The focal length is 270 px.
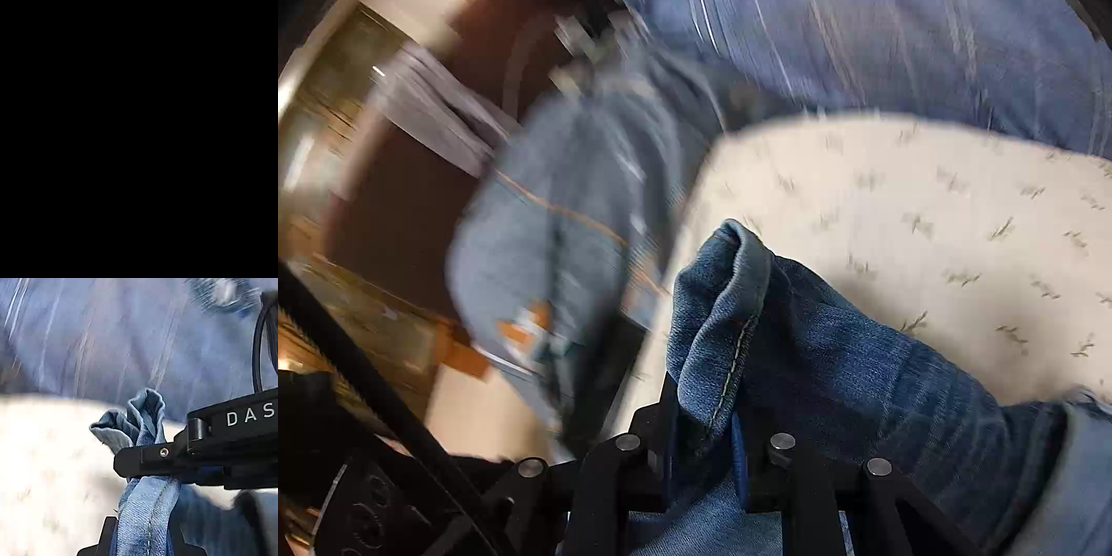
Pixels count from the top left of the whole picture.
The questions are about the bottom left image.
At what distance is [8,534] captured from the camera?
212mm

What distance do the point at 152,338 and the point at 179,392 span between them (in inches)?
4.75

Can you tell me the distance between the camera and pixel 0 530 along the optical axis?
0.693 ft

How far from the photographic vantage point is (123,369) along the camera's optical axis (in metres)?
0.526

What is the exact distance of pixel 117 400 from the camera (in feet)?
1.726

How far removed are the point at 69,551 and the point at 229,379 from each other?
1.336 ft

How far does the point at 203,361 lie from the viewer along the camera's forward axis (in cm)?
50.4

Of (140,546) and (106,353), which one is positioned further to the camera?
(106,353)

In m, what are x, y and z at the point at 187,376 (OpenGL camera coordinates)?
(0.091, 0.078, -0.506)

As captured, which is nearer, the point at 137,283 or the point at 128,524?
the point at 128,524

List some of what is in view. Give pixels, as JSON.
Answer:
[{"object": "cream pillow", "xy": [31, 505]}]

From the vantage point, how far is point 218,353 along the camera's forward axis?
19.69 inches

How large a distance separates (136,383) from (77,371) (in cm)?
11.8

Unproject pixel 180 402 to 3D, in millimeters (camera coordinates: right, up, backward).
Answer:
(77, 28, -504)

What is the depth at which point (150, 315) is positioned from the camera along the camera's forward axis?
1.716 feet

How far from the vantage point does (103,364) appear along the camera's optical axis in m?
0.527

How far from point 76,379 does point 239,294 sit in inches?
14.89
